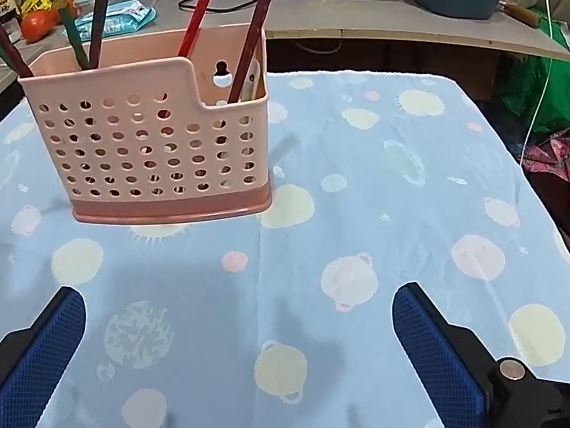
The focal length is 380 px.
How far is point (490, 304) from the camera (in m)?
0.23
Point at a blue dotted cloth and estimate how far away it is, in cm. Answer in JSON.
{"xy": [238, 413], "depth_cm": 20.0}
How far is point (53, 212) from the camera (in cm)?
34.1
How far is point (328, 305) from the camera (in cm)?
24.9
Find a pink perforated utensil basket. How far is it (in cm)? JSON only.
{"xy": [143, 138], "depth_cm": 27.4}
